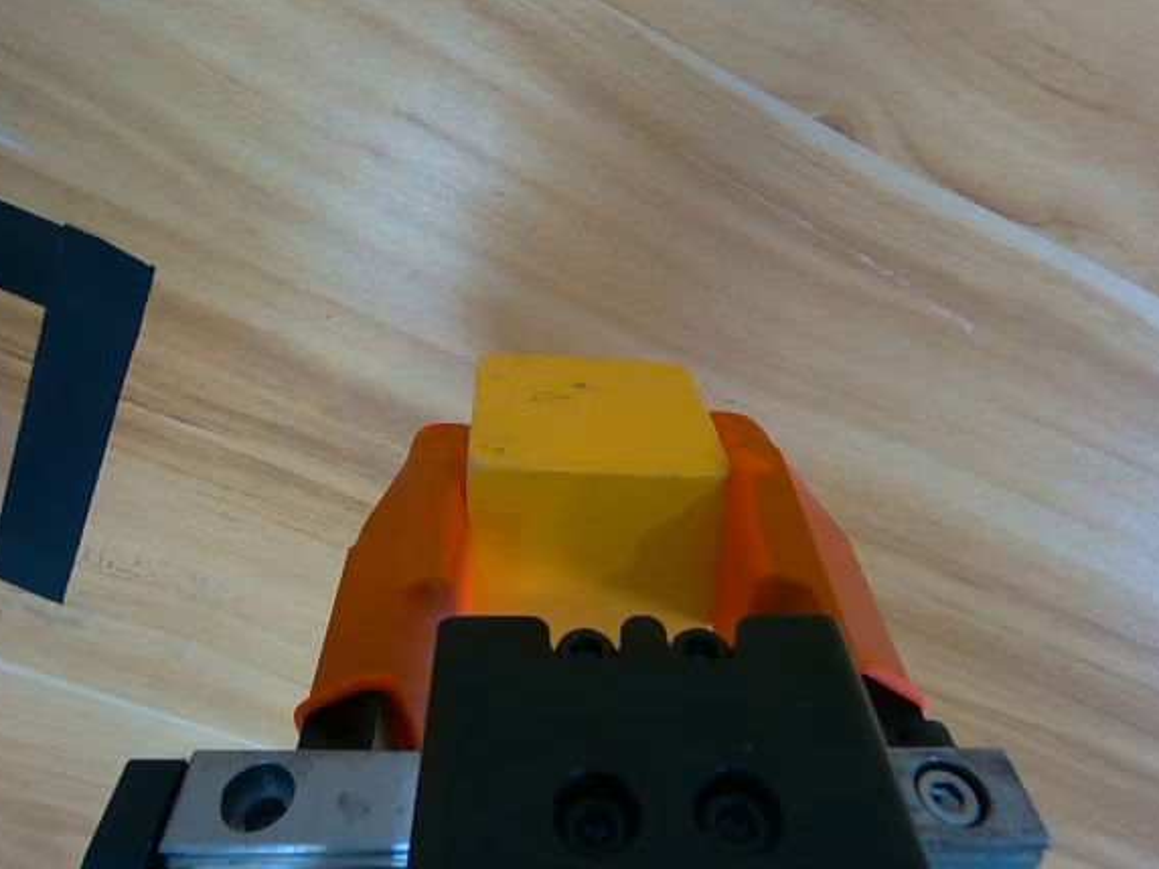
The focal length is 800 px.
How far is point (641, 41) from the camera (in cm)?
15.1
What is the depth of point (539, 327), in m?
0.176
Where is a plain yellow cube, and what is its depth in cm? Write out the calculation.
Location: (596, 454)
Opposite edges: (469, 498), (724, 498)
Size in pixels = 724 - 469 = 255 px
True size ≈ 3.9 cm
Depth = focal length · true size / size in pixels = 800 · 3.9 / 255 = 12.2 cm
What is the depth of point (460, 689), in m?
0.074
